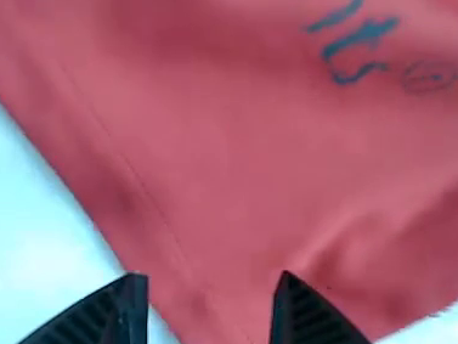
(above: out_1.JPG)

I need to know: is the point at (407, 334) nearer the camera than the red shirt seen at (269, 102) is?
No.

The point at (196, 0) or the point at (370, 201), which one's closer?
The point at (196, 0).

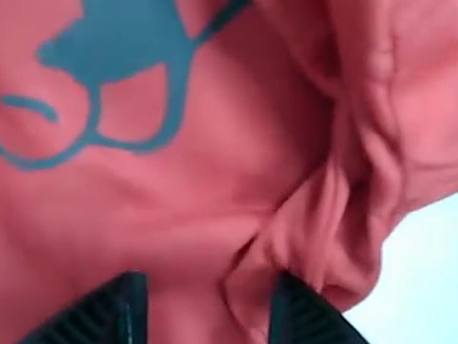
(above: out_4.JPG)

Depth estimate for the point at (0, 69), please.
11.6 centimeters.

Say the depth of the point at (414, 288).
15.6 centimeters.

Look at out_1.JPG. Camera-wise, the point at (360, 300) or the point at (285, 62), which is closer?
The point at (285, 62).

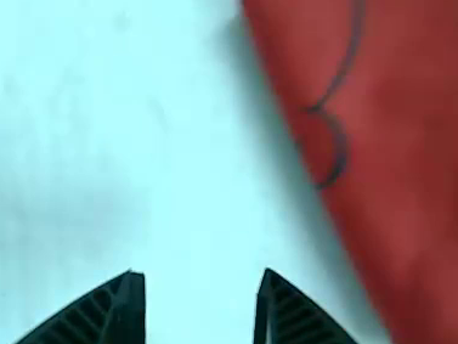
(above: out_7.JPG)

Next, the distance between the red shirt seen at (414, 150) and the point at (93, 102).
10.3 centimeters.

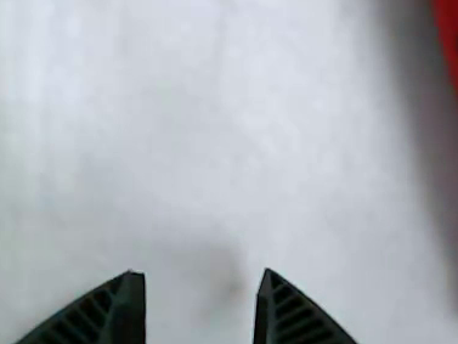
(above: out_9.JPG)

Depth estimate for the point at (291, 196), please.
15.9 centimeters.

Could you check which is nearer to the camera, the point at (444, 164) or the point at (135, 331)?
The point at (135, 331).

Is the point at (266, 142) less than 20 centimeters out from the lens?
Yes.

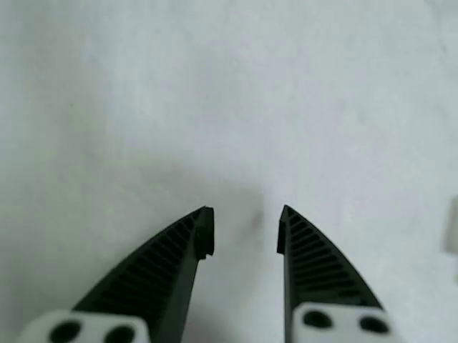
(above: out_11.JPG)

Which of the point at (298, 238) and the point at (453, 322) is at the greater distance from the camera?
The point at (453, 322).

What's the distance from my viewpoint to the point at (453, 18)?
16.7 centimeters.

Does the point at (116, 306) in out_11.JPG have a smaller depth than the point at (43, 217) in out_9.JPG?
Yes.

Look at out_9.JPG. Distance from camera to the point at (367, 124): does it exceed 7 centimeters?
Yes.

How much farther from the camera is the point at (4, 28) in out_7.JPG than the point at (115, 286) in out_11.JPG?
9.1 centimeters.

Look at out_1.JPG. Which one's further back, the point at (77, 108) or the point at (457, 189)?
The point at (457, 189).

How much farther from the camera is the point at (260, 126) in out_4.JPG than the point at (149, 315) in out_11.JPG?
5.2 centimeters.

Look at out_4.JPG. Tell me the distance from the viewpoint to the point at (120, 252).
13.3 centimeters.

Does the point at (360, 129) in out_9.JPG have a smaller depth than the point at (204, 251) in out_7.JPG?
Yes.

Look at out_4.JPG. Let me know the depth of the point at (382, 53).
12.0 centimeters.

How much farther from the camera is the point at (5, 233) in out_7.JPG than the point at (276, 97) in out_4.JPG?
4.8 centimeters.

